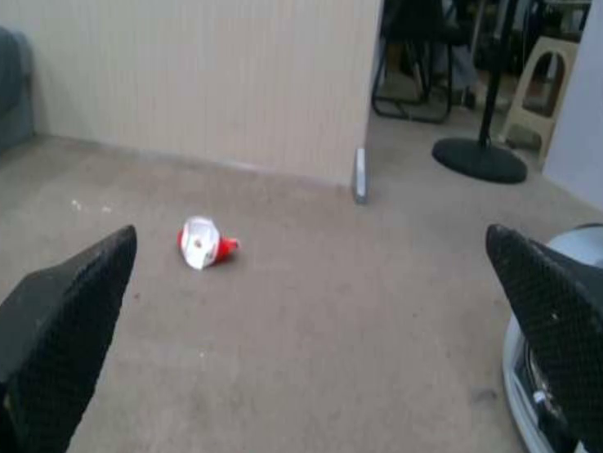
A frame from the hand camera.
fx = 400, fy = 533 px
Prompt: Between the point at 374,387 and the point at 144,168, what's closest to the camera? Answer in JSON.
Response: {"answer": "point at 374,387"}

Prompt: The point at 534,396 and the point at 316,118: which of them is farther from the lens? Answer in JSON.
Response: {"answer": "point at 316,118"}

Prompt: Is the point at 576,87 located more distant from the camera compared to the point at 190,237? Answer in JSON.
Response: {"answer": true}

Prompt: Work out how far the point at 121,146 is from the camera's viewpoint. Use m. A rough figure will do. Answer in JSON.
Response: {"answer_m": 1.5}

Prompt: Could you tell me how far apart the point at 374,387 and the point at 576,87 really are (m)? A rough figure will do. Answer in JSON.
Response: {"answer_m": 1.5}

